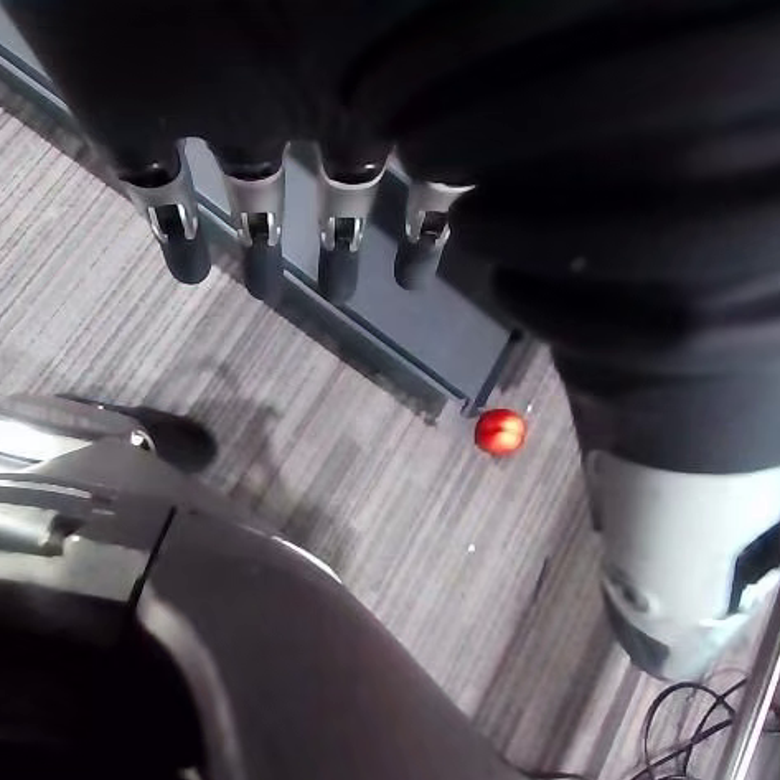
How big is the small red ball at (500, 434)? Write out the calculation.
True size ≈ 6.1 cm
Opposite edges: (500, 408), (500, 454)
Apparent size = 454 - 408 = 46 px
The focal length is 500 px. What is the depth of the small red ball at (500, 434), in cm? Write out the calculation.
Depth = focal length * true size / apparent size = 500 * 6.1 / 46 = 66.3 cm
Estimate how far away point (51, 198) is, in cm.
54.7
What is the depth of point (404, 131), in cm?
6.5
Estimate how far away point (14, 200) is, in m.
0.54
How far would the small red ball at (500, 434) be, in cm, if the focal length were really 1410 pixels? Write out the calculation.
Depth = focal length * true size / apparent size = 1410 * 6.1 / 46 = 187.0 cm
